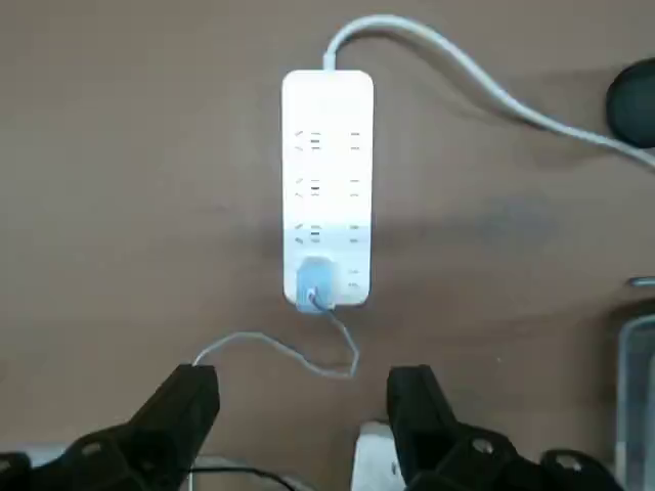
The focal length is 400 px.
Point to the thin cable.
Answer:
(290, 352)

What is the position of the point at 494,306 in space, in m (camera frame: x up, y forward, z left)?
(-0.058, 0.401, -0.167)

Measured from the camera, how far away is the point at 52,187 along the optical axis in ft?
1.242

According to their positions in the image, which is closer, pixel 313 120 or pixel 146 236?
pixel 313 120

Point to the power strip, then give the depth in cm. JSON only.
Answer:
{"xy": [328, 153], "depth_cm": 35.5}

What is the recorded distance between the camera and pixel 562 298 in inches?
15.74

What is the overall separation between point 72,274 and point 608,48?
1.828ft

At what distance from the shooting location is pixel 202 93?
0.366 metres

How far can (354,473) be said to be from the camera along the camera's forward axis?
39.9 cm

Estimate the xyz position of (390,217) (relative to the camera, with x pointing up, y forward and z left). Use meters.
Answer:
(0.032, 0.385, -0.058)

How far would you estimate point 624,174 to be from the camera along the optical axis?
38.1cm

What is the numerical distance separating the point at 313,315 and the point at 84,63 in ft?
1.048

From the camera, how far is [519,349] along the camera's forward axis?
408 mm

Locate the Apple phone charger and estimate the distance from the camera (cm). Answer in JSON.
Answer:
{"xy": [315, 283], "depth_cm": 34.4}

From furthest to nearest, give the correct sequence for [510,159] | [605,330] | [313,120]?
[605,330]
[510,159]
[313,120]

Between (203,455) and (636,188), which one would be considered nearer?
(636,188)

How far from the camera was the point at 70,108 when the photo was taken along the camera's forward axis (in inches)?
14.46

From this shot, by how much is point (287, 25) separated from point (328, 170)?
0.453 feet

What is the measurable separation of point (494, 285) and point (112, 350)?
396mm

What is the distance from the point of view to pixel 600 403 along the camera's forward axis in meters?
0.418
